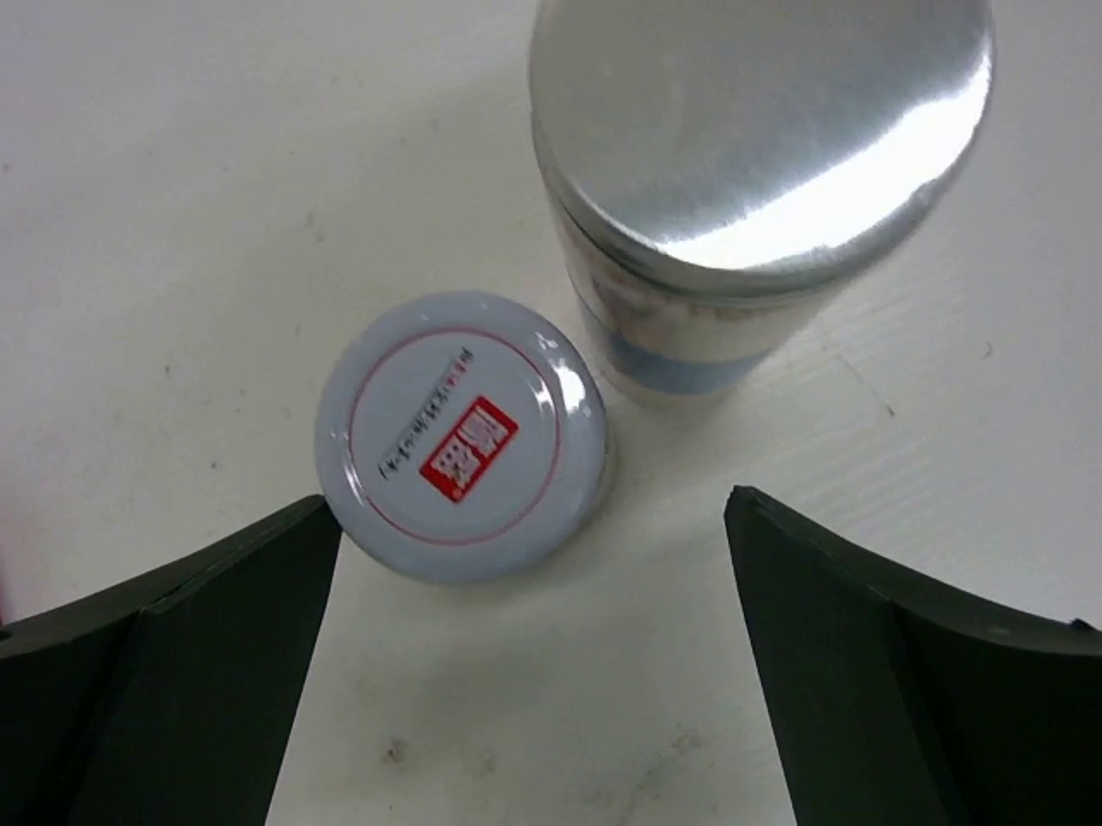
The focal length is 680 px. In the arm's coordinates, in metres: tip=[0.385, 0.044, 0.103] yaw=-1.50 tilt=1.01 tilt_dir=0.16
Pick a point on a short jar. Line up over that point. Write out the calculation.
Short jar: at (462, 436)
Going straight down, the gripper lands at: (531, 506)
Error right in the image ≈ -0.012 m
Error up in the image ≈ 0.014 m
Image right, in the arm's axes = (cos(yaw), sin(yaw)) = (cos(-1.50), sin(-1.50)) = (0.071, -0.997)
Image up, in the arm's axes = (-sin(yaw), cos(yaw)) = (0.997, 0.071)
Move = error right × image right + error up × image up = -0.012 × (0.071, -0.997) + 0.014 × (0.997, 0.071) = (0.013, 0.013) m
Goal = tip + move = (0.385, 0.044) + (0.013, 0.013) = (0.398, 0.057) m
Length of the move = √(0.013² + 0.013²) = 0.018 m
Lined up before moving (within 0.02 m)? 0.018 < 0.02, so yes
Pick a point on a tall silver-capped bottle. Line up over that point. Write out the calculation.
Tall silver-capped bottle: at (758, 155)
Going straight down, the gripper lands at: (531, 506)
Error right in the image ≈ 0.040 m
Error up in the image ≈ 0.041 m
Image right, in the arm's axes = (cos(yaw), sin(yaw)) = (cos(-1.50), sin(-1.50)) = (0.071, -0.997)
Image up, in the arm's axes = (-sin(yaw), cos(yaw)) = (0.997, 0.071)
Move = error right × image right + error up × image up = 0.040 × (0.071, -0.997) + 0.041 × (0.997, 0.071) = (0.044, -0.037) m
Goal = tip + move = (0.385, 0.044) + (0.044, -0.037) = (0.429, 0.007) m
Length of the move = √(0.044² + (-0.037)²) = 0.057 m
Lined up before moving (within 0.02 m)? 0.057 ≥ 0.02, so no
